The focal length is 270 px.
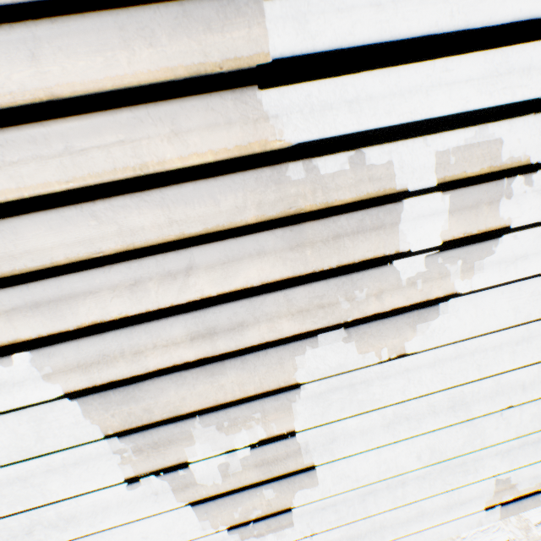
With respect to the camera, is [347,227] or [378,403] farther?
[378,403]

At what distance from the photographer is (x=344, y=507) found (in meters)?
1.40

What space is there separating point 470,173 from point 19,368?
1800 mm

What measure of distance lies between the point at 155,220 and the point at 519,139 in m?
1.36

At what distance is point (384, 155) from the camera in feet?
3.14

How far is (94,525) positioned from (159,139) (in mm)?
1631

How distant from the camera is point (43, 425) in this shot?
3.39ft

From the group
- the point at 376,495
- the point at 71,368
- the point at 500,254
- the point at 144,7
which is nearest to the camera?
the point at 144,7

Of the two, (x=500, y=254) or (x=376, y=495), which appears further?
(x=376, y=495)

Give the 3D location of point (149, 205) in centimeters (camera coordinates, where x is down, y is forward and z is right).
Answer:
(-21, 89, -40)

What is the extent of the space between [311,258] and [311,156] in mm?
355

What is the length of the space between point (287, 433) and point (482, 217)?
4.01 feet

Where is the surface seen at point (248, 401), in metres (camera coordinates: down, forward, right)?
(0.56, 1.14, -0.09)

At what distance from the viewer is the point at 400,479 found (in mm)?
1407

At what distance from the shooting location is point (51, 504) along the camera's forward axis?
113cm

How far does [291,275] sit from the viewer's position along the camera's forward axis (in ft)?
3.36

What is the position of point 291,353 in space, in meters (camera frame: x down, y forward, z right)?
(0.34, 1.11, 0.09)

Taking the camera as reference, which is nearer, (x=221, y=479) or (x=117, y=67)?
(x=117, y=67)

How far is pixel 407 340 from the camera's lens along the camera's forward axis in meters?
1.18

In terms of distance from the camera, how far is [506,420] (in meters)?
1.41

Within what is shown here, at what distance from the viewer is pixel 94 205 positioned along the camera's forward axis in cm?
86

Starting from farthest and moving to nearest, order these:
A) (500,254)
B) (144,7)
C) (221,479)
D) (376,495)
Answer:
(376,495), (221,479), (500,254), (144,7)

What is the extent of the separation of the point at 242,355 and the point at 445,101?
1.18 m
